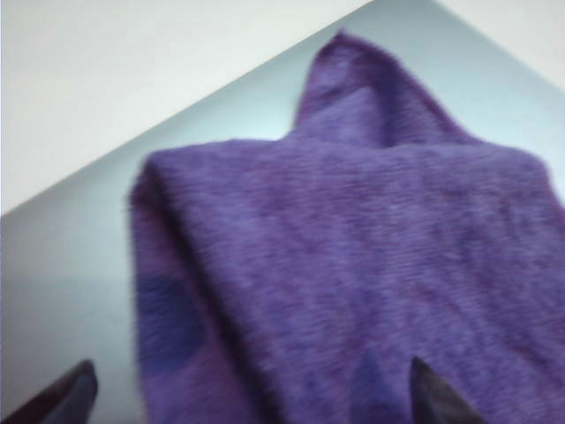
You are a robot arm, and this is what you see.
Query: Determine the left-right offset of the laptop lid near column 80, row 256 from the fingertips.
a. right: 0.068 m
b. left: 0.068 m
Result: b. left: 0.068 m
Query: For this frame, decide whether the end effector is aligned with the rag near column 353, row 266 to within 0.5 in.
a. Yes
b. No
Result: b. No
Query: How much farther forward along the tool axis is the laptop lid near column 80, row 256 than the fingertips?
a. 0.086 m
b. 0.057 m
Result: b. 0.057 m
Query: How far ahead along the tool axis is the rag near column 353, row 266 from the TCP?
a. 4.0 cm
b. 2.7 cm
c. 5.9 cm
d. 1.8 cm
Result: a. 4.0 cm
